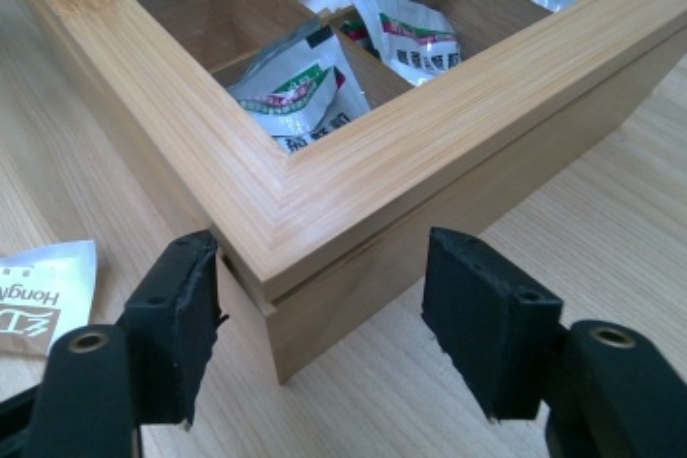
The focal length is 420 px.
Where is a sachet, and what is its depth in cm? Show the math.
Position in the image: (12, 294)
Edge pixels: (5, 256), (5, 352)
Size in pixels = 352 - 256 = 96 px
Physical size: about 4.0 cm
Depth = focal length * physical size / size in pixels = 420 * 4.0 / 96 = 17.5 cm
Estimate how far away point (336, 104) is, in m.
0.130
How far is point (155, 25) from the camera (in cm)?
10.8
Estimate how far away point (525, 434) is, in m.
0.146
